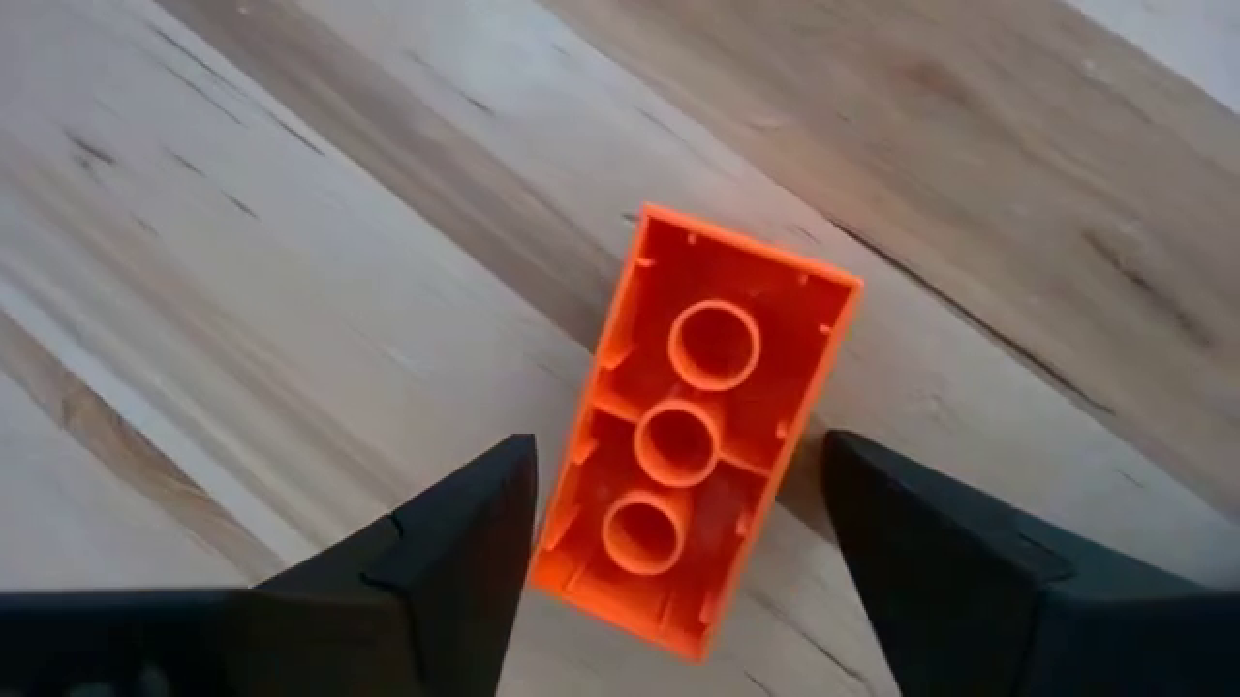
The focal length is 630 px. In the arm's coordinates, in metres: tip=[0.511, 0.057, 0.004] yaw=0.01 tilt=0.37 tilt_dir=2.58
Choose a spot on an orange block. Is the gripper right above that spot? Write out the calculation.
Orange block: pixel (729, 318)
Where the gripper would land: (693, 456)
Error right in the picture ≈ 0.008 m
Error up in the picture ≈ 0.026 m
Picture right, in the arm's axes = (cos(yaw), sin(yaw)) = (cos(0.01), sin(0.01)) = (1.000, 0.010)
Picture up, in the arm's axes = (-sin(yaw), cos(yaw)) = (-0.010, 1.000)
Move = error right × picture right + error up × picture up = 0.008 × (1.000, 0.010) + 0.026 × (-0.010, 1.000) = (0.008, 0.026) m
Goal = tip + move = (0.511, 0.057) + (0.008, 0.026) = (0.519, 0.083) m
Distance to move = √(0.008² + 0.026²) = 0.027 m
Lined up (within 0.02 m)? 0.027 ≥ 0.02, so no
